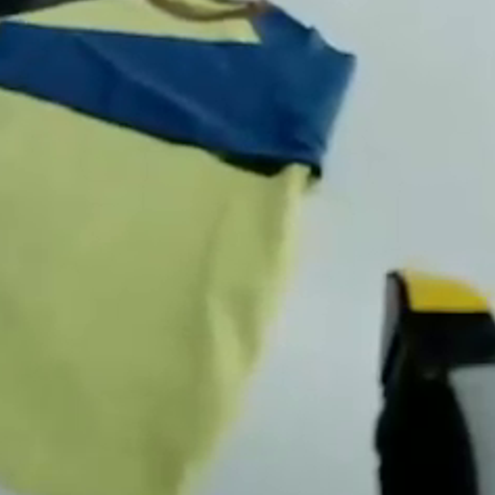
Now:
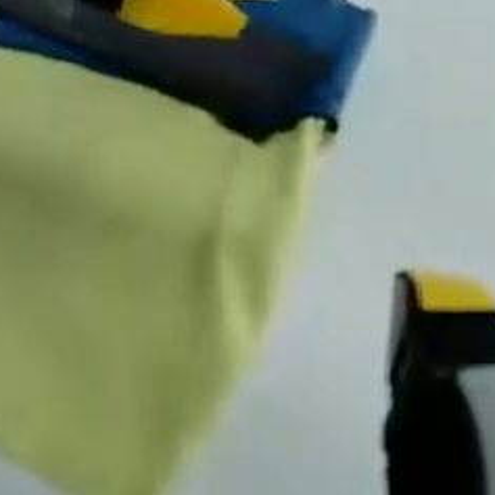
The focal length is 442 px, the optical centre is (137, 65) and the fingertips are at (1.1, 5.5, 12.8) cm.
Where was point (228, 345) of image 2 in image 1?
[220, 379]
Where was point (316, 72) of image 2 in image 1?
[299, 116]
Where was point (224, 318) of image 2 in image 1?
[216, 354]
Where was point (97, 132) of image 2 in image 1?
[85, 172]
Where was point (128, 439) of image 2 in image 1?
[128, 470]
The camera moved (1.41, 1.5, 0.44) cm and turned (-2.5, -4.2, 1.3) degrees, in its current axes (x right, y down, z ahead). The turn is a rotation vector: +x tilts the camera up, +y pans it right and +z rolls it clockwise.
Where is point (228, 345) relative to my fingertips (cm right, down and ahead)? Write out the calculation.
Match in image 1: (220, 379)
Lens distortion: too large to triangulate
Estimated depth ≈ 16.5 cm
Right of the camera ≈ 4.1 cm
Down from the camera ≈ 12.5 cm
From the fingertips = (right, down, depth) − fingertips = (4.1, 12.5, 16.5) − (1.1, 5.5, 12.8) = (3.0, 7.0, 3.7) cm
Is that point where the fingertips would close? no
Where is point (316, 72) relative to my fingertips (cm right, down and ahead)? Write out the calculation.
Match in image 1: (299, 116)
Lens distortion: too large to triangulate
Estimated depth ≈ 28.7 cm
Right of the camera ≈ 12.4 cm
Down from the camera ≈ 0.4 cm
From the fingertips = (right, down, depth) − fingertips = (12.4, 0.4, 28.7) − (1.1, 5.5, 12.8) = (11.3, -5.1, 15.9) cm
Is that point where the fingertips would close? no
